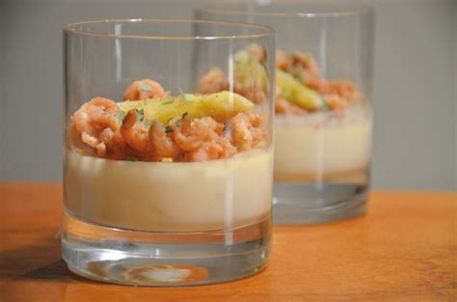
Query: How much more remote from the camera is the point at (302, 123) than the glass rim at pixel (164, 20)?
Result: In this image, the point at (302, 123) is behind the glass rim at pixel (164, 20) by roughly 4.1 inches.
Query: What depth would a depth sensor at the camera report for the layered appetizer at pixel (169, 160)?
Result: The distance between the lens and the layered appetizer at pixel (169, 160) is 21.8 inches.
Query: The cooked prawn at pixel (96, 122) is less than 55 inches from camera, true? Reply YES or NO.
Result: YES
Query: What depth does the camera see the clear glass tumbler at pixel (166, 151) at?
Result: The clear glass tumbler at pixel (166, 151) sits 21.5 inches from the camera.
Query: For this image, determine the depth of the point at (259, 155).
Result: In camera coordinates, the point at (259, 155) has a depth of 22.6 inches.
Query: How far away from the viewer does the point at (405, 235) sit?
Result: The camera sees the point at (405, 235) at a depth of 26.1 inches.
